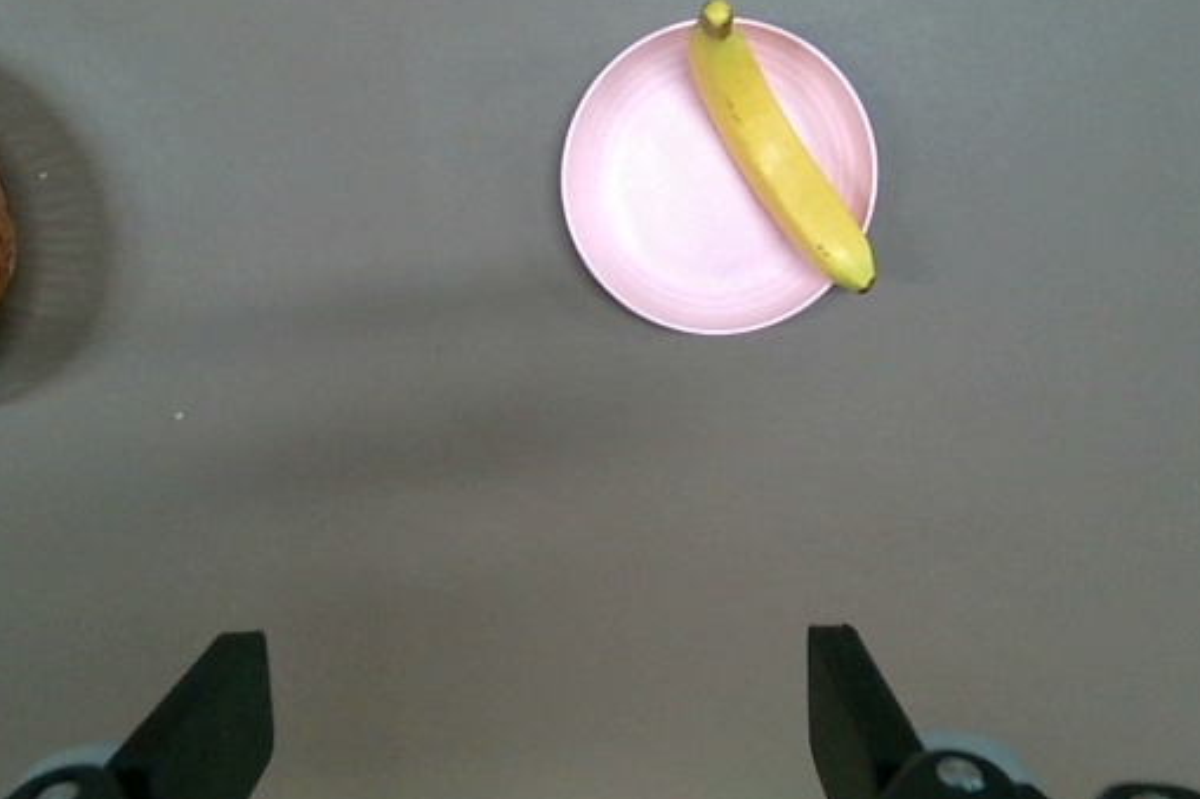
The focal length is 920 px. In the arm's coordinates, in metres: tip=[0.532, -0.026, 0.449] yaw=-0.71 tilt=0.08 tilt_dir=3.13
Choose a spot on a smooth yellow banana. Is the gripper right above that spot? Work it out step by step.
Smooth yellow banana: at (760, 135)
Where the gripper would land: (615, 292)
Offset right in the picture ≈ 0.088 m
Offset up in the picture ≈ 0.098 m
Picture right, in the arm's axes = (cos(yaw), sin(yaw)) = (cos(-0.71), sin(-0.71)) = (0.758, -0.652)
Picture up, in the arm's axes = (-sin(yaw), cos(yaw)) = (0.652, 0.758)
Move = offset right × picture right + offset up × picture up = 0.088 × (0.758, -0.652) + 0.098 × (0.652, 0.758) = (0.131, 0.017) m
Target = tip + move = (0.532, -0.026) + (0.131, 0.017) = (0.663, -0.009) m
Length of the move = √(0.131² + 0.017²) = 0.132 m
Lined up (within 0.02 m)? 0.132 ≥ 0.02, so no
